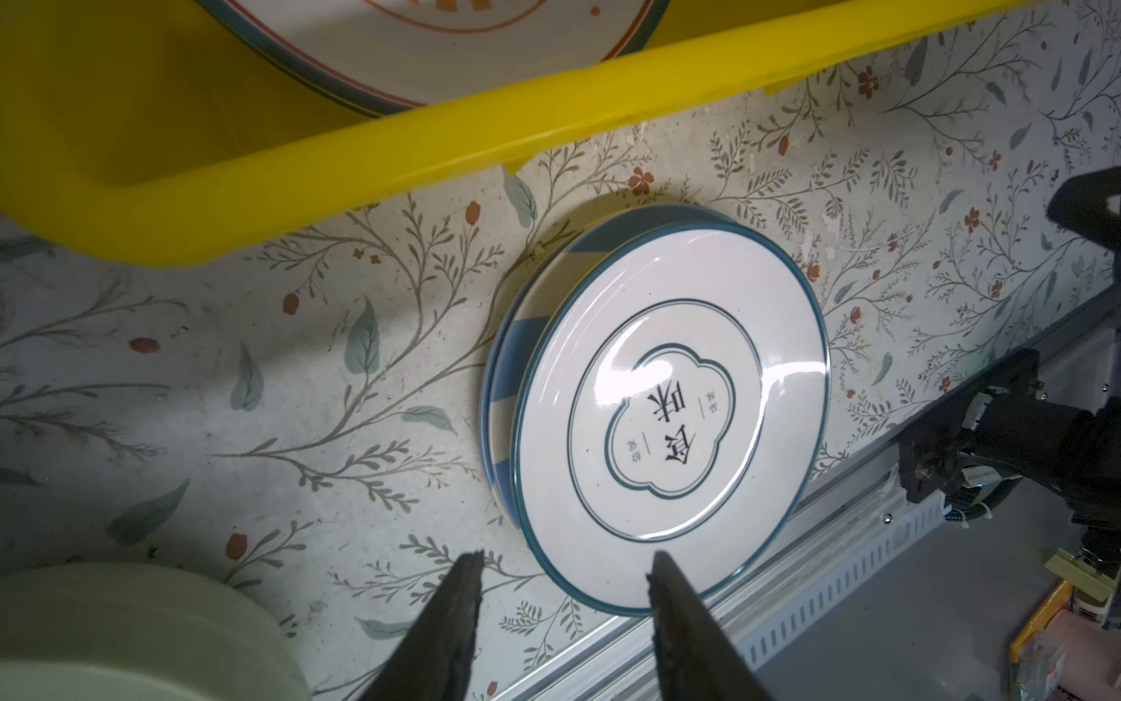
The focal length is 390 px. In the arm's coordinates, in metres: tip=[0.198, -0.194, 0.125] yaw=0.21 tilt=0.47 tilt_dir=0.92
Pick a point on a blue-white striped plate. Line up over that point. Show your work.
Blue-white striped plate: at (543, 295)
Going straight down, the gripper lands at: (480, 432)
Offset right in the picture ~ 0.029 m
Offset up in the picture ~ 0.059 m
Picture right, in the arm's axes = (cos(yaw), sin(yaw)) = (cos(0.21), sin(0.21)) = (0.978, 0.208)
Picture up, in the arm's axes = (-sin(yaw), cos(yaw)) = (-0.208, 0.978)
Move = offset right * picture right + offset up * picture up = 0.029 * (0.978, 0.208) + 0.059 * (-0.208, 0.978) = (0.016, 0.064) m
New position = tip + move = (0.198, -0.194) + (0.016, 0.064) = (0.214, -0.130) m
Distance to move = sqrt(0.016**2 + 0.064**2) = 0.066 m
Already lined up (within 0.02 m)? 0.066 >= 0.02, so no
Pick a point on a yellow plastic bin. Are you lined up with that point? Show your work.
Yellow plastic bin: at (196, 186)
Going straight down, the gripper lands at: (480, 432)
Offset right in the picture ~ -0.064 m
Offset up in the picture ~ 0.081 m
Picture right, in the arm's axes = (cos(yaw), sin(yaw)) = (cos(0.21), sin(0.21)) = (0.978, 0.208)
Picture up, in the arm's axes = (-sin(yaw), cos(yaw)) = (-0.208, 0.978)
Move = offset right * picture right + offset up * picture up = -0.064 * (0.978, 0.208) + 0.081 * (-0.208, 0.978) = (-0.079, 0.066) m
New position = tip + move = (0.198, -0.194) + (-0.079, 0.066) = (0.119, -0.128) m
Distance to move = sqrt((-0.079)**2 + 0.066**2) = 0.103 m
Lined up (within 0.02 m)? 0.103 >= 0.02, so no
